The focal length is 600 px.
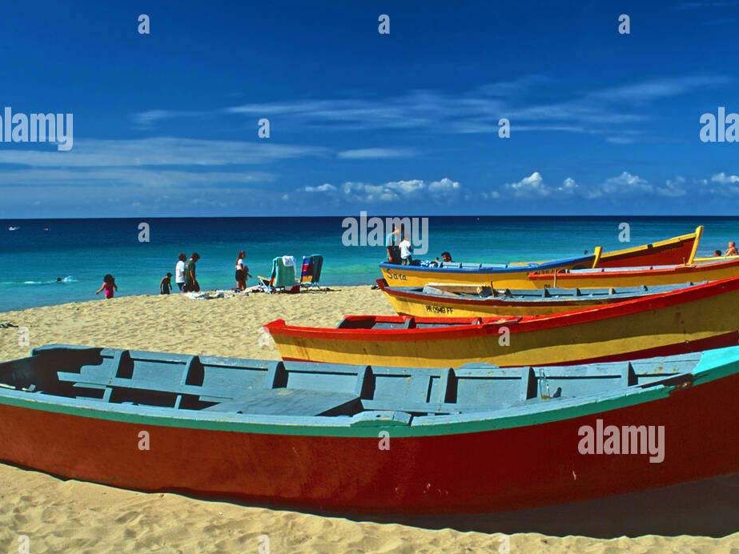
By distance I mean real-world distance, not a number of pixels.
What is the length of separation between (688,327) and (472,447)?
373cm

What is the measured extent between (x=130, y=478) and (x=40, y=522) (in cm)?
68

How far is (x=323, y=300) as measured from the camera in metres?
18.1

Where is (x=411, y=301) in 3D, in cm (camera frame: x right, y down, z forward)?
(70, 40, 984)

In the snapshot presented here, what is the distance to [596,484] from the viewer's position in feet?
13.5

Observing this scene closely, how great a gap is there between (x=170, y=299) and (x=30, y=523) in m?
14.3

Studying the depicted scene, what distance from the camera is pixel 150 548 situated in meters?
4.14

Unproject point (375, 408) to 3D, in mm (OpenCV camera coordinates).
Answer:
(60, 1186, 5415)

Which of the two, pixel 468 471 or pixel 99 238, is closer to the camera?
pixel 468 471

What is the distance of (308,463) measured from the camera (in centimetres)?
439

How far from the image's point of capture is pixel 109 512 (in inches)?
185

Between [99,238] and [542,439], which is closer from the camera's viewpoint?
[542,439]

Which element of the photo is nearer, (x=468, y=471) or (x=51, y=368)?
(x=468, y=471)

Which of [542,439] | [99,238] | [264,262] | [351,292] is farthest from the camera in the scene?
[99,238]

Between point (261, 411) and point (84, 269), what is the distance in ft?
122

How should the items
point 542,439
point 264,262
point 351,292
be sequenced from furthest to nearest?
point 264,262
point 351,292
point 542,439

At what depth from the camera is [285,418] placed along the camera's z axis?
4294 mm

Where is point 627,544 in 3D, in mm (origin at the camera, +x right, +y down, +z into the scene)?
(1719, 1784, 3973)

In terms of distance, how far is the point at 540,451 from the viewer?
4.03m

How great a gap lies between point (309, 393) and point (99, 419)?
1.78 meters

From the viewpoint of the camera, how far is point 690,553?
3825mm

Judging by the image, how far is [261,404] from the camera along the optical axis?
527 cm

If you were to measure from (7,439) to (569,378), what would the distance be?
196 inches
